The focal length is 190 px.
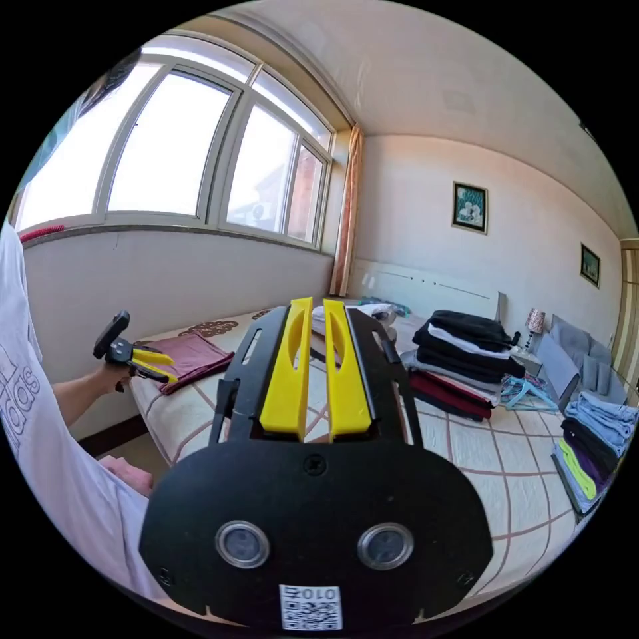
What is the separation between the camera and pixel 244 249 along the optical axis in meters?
1.134

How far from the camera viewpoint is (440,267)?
6.058 ft

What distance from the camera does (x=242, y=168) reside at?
1063mm

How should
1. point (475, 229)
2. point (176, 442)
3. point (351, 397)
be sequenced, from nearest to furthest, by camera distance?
1. point (351, 397)
2. point (176, 442)
3. point (475, 229)

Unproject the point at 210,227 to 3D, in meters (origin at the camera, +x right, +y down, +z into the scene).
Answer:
(-0.700, -0.644, 1.016)

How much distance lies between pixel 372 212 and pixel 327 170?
0.790 metres

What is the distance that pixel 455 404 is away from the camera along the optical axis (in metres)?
0.510

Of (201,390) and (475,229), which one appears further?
(475,229)

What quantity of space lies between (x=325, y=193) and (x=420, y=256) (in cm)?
137.9

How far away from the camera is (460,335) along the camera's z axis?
48.6 centimetres

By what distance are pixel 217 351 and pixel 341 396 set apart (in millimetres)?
811

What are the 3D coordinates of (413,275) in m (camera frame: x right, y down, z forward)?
(1.138, -0.597, 2.011)

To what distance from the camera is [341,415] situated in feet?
0.207

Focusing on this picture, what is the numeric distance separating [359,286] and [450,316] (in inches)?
71.01

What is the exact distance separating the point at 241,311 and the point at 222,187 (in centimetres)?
88.8

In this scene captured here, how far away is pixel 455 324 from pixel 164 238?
51.40 inches

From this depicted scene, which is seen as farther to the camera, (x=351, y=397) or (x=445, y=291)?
(x=445, y=291)

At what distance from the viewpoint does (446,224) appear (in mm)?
1694

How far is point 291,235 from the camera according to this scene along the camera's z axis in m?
1.876

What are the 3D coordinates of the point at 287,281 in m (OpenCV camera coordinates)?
(-0.261, -0.383, 1.576)

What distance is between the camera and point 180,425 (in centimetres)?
38.3

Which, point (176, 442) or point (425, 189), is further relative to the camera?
point (425, 189)

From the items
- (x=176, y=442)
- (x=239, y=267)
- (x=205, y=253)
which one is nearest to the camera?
(x=176, y=442)
